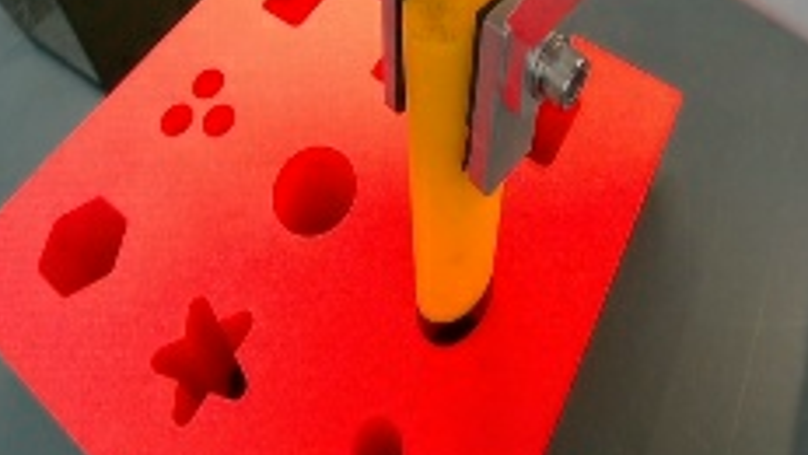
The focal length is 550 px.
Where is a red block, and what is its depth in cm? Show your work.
Location: (236, 344)
Endpoints: (46, 165), (558, 417)
Size in pixels = √((558 − 46)² + (417 − 165)²) = 571 px
True size ≈ 22.8 cm
Distance = focal length × true size ÷ size in pixels = 550 × 22.8 ÷ 571 = 22.0 cm
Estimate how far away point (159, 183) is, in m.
0.23
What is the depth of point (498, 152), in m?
0.13
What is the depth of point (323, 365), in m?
0.20
